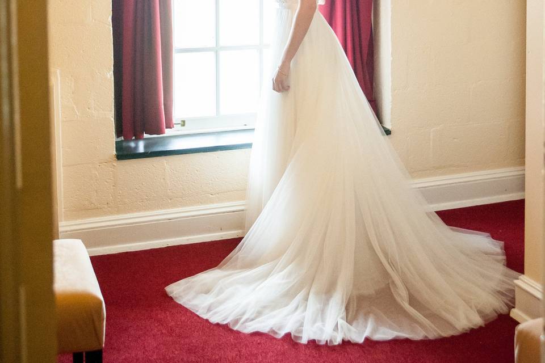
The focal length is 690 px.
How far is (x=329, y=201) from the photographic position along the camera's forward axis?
273 cm

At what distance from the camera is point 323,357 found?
2330 mm

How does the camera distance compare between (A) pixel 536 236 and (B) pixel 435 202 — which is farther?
(B) pixel 435 202

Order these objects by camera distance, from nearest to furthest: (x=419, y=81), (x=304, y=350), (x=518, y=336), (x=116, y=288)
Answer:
1. (x=518, y=336)
2. (x=304, y=350)
3. (x=116, y=288)
4. (x=419, y=81)

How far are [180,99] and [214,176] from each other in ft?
1.97

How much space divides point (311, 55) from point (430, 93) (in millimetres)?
1259

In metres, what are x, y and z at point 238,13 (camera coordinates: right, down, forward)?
(-0.20, -0.96, 3.93)

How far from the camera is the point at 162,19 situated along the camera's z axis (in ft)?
11.5

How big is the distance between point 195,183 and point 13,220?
2.93 meters

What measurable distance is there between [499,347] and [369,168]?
0.85 metres

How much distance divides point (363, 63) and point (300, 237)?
4.92 feet

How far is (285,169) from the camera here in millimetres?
2982

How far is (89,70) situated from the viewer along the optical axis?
10.6 feet

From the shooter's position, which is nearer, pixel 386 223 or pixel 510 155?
pixel 386 223

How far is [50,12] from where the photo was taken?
3.10 m

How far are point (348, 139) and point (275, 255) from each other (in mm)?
564

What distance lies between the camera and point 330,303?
8.36 ft

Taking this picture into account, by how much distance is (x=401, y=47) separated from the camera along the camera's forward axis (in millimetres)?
3812

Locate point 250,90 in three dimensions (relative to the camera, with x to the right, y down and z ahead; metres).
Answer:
(-0.13, -0.53, 4.04)

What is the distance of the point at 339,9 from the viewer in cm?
374

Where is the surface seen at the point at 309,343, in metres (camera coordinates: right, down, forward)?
(0.13, 0.57, 2.41)

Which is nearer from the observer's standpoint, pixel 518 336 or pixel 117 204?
pixel 518 336

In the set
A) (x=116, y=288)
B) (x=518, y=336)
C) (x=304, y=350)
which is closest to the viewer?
(x=518, y=336)
